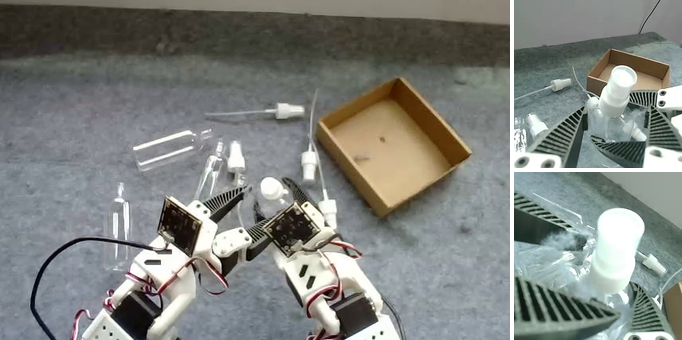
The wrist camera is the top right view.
Depth-wise, the upright bottle seen at (608, 129) or the spot at pixel (650, 129): which comes first?
=> the spot at pixel (650, 129)
Quick one: depth of the spot at pixel (680, 56)? No need to be exact.
=> approx. 52 centimeters
Am I right that the spot at pixel (563, 107) is closer to the camera than the spot at pixel (606, 150), or not? (yes/no)
=> no
Looking at this photo, what's the depth of the spot at pixel (649, 60)? No need to be exact.
=> approx. 41 centimeters
